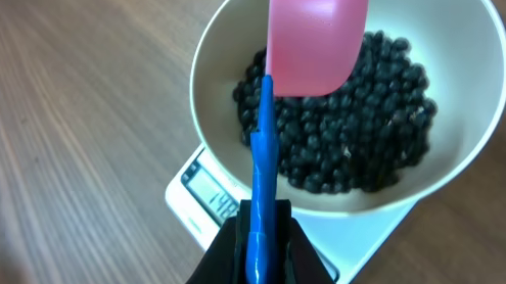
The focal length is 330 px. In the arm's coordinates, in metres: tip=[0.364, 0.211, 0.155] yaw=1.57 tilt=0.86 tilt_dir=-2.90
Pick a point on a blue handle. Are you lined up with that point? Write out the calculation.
Blue handle: pixel (261, 247)
Spot straight below the gripper: (262, 234)
Offset right in the image ~ 0.006 m
Offset up in the image ~ -0.004 m
Image right, in the arm's axes = (cos(yaw), sin(yaw)) = (cos(1.57), sin(1.57)) = (0.001, 1.000)
Image up, in the arm's axes = (-sin(yaw), cos(yaw)) = (-1.000, 0.001)
Move = offset right * image right + offset up * image up = 0.006 * (0.001, 1.000) + (-0.004) * (-1.000, 0.001) = (0.004, 0.006) m
Target = tip + move = (0.364, 0.211) + (0.004, 0.006) = (0.368, 0.217) m
Distance to move = sqrt(0.004**2 + 0.006**2) = 0.007 m
Lined up (within 0.02 m)? 0.007 < 0.02, so yes
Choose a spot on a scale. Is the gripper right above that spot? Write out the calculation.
Scale: pixel (203, 195)
Spot straight below the gripper: (262, 234)
Offset right in the image ~ -0.093 m
Offset up in the image ~ 0.038 m
Image right, in the arm's axes = (cos(yaw), sin(yaw)) = (cos(1.57), sin(1.57)) = (0.001, 1.000)
Image up, in the arm's axes = (-sin(yaw), cos(yaw)) = (-1.000, 0.001)
Move = offset right * image right + offset up * image up = -0.093 * (0.001, 1.000) + 0.038 * (-1.000, 0.001) = (-0.038, -0.093) m
Target = tip + move = (0.364, 0.211) + (-0.038, -0.093) = (0.326, 0.118) m
Distance to move = sqrt((-0.038)**2 + (-0.093)**2) = 0.100 m
Lined up (within 0.02 m)? 0.100 >= 0.02, so no
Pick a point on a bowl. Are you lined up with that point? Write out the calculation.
Bowl: pixel (431, 7)
Spot straight below the gripper: (262, 234)
Offset right in the image ~ 0.081 m
Offset up in the image ~ 0.132 m
Image right, in the arm's axes = (cos(yaw), sin(yaw)) = (cos(1.57), sin(1.57)) = (0.001, 1.000)
Image up, in the arm's axes = (-sin(yaw), cos(yaw)) = (-1.000, 0.001)
Move = offset right * image right + offset up * image up = 0.081 * (0.001, 1.000) + 0.132 * (-1.000, 0.001) = (-0.132, 0.081) m
Target = tip + move = (0.364, 0.211) + (-0.132, 0.081) = (0.232, 0.292) m
Distance to move = sqrt((-0.132)**2 + 0.081**2) = 0.155 m
Lined up (within 0.02 m)? 0.155 >= 0.02, so no
